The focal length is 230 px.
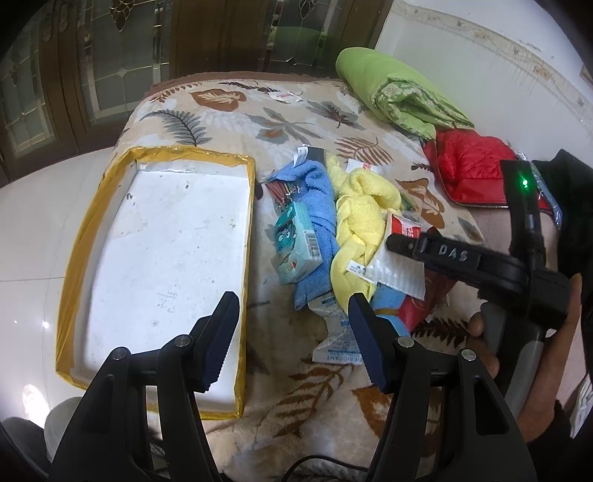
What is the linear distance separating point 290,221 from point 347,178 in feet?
0.33

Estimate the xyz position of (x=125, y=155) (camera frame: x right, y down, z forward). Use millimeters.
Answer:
(-222, -115, 224)

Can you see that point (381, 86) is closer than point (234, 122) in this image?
No

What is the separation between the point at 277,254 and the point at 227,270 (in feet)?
0.18

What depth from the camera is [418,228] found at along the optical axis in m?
0.24

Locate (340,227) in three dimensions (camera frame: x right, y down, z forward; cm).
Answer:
(5.0, -1.7, 24.5)

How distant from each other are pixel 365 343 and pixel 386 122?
0.59 metres

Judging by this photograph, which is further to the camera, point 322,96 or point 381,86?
point 322,96

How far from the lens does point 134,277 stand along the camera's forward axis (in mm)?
199

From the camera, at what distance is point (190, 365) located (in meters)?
0.07

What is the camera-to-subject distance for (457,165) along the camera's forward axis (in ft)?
1.29

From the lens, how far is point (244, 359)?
16.4 centimetres

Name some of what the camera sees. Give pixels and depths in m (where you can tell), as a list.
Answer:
- yellow-rimmed tray (77, 260)
- blue towel (315, 219): 0.248 m

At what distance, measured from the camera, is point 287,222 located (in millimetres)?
244

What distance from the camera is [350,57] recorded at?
0.58 m

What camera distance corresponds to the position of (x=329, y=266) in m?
0.23

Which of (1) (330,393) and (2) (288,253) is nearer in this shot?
(1) (330,393)

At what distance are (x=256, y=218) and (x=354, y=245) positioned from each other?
0.12 metres
